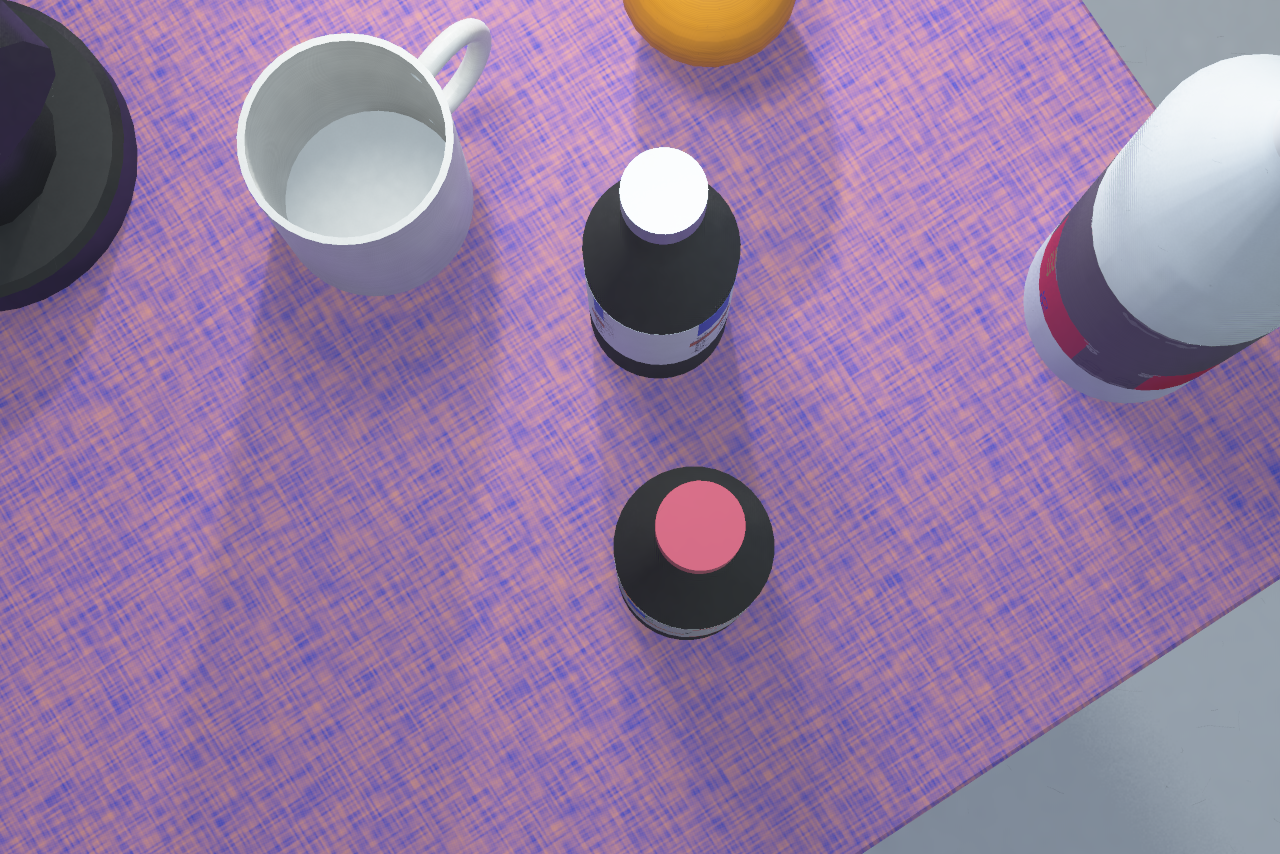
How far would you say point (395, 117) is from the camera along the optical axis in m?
1.018

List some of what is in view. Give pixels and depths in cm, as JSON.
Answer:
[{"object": "bottle", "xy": [692, 552], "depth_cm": 76.7}]

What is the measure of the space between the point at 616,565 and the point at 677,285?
106mm

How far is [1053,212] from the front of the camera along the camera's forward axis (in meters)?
1.017

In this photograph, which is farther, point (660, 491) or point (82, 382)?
point (82, 382)

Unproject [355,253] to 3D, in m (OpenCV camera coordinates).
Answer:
(-0.113, -0.069, 0.920)

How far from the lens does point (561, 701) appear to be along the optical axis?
0.990 metres

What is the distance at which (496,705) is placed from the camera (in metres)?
0.990

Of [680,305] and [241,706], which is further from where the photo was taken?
[241,706]

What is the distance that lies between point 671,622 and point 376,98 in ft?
0.938

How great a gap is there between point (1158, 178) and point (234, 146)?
0.433 metres

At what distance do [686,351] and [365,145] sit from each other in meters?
0.182

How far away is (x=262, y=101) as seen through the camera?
924mm

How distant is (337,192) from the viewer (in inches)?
39.92

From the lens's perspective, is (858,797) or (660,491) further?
(858,797)

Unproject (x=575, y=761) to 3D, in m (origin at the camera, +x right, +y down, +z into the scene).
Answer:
(-0.027, 0.143, 0.987)

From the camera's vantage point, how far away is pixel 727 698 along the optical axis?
0.990 m

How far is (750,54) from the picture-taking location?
0.991 meters
